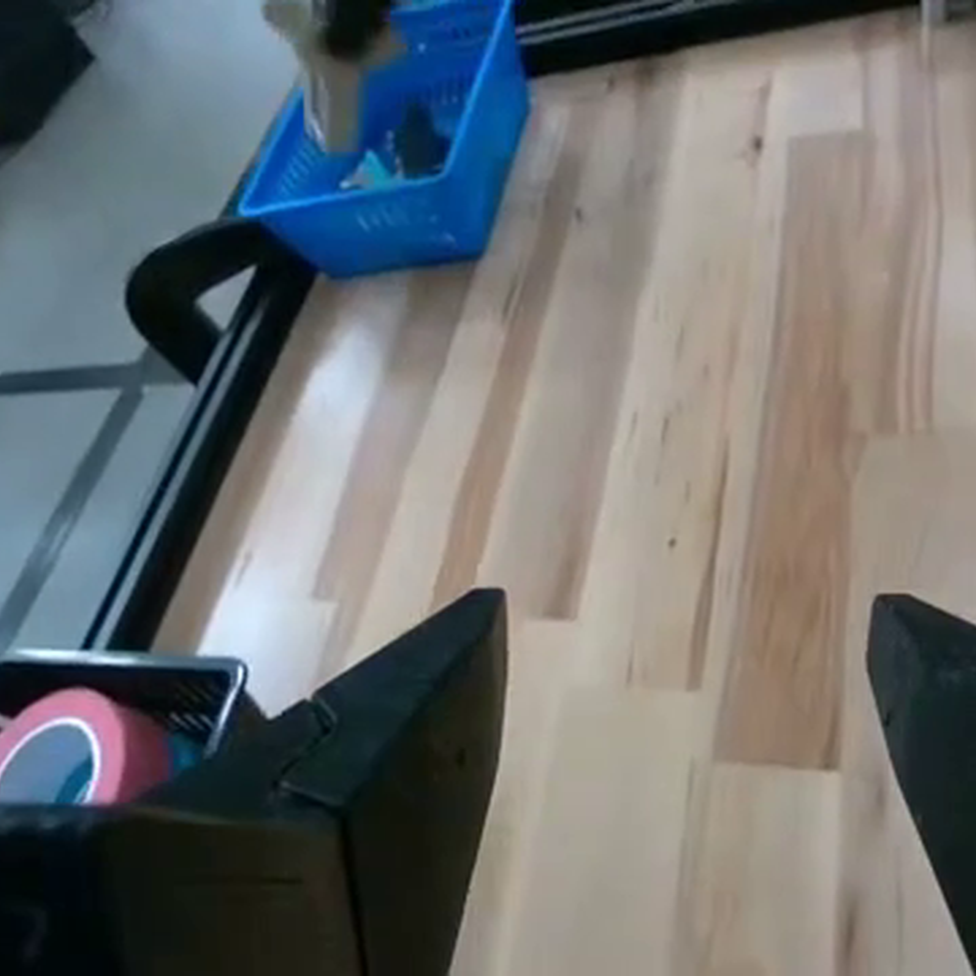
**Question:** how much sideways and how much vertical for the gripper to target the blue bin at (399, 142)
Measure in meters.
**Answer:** Just 0.118 m to the left and 0.072 m up.

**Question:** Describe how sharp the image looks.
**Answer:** Soft and somewhat blurry

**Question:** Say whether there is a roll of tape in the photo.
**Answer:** Yes, a roll of tape is visible at the lower left.

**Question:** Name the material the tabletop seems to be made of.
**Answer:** Light wood planks or laminate

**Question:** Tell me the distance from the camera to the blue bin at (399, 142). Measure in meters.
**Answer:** I'd estimate 0.435 m.

